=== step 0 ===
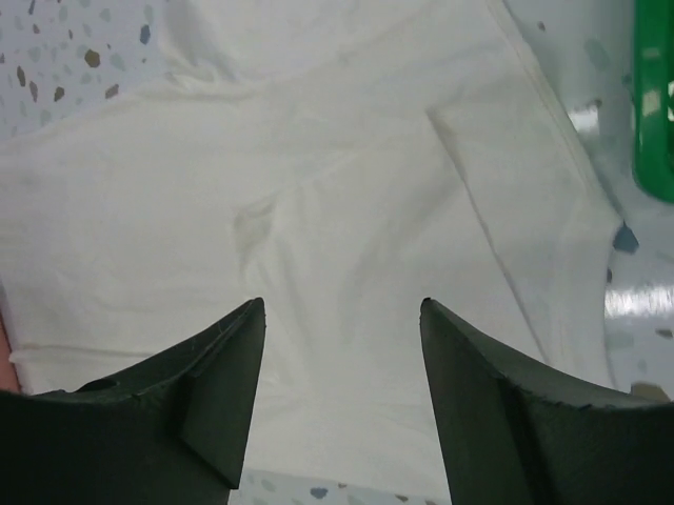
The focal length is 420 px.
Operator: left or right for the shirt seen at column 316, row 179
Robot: left
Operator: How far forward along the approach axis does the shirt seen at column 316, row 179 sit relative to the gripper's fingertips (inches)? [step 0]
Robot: 6.4
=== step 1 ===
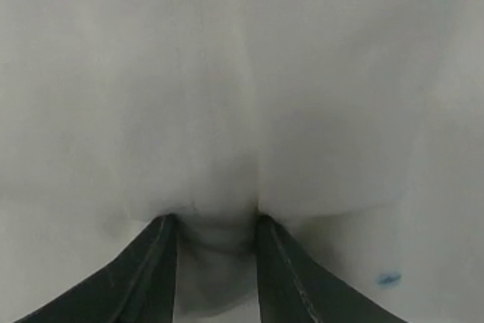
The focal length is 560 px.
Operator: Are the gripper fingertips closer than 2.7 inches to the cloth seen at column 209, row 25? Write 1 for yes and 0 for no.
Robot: 1
